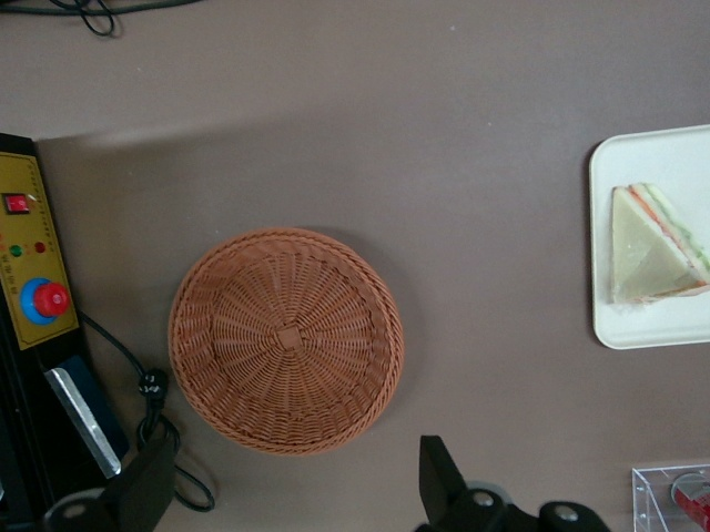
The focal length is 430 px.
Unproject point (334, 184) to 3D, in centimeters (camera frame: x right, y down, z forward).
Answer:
(-3.0, -11.1, 55.0)

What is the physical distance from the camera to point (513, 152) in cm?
53.0

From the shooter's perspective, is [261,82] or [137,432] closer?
[261,82]

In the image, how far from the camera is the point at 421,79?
1.720 ft

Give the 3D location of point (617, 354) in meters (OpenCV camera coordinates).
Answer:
(0.339, 0.108, 0.558)

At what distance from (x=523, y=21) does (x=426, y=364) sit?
1.441 feet

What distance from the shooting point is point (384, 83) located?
0.53 m

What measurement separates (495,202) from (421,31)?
22.6 centimetres

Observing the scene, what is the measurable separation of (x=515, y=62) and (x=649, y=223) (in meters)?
0.26

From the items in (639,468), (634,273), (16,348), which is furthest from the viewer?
(639,468)

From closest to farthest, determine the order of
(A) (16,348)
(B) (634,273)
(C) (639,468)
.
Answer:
(A) (16,348), (B) (634,273), (C) (639,468)

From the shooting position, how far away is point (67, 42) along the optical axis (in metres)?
0.55

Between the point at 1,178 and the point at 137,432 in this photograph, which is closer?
the point at 1,178

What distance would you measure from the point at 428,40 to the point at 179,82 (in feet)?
1.04

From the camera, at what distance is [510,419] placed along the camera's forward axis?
1.906 ft

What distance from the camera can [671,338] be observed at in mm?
548

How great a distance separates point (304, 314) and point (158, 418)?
26.4cm

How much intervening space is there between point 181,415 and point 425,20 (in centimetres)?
61.5

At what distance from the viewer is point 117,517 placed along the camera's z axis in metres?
0.11

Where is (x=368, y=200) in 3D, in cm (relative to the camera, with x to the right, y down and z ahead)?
(1.4, -9.1, 55.0)

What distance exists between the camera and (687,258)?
526 mm

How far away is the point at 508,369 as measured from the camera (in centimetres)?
57.1
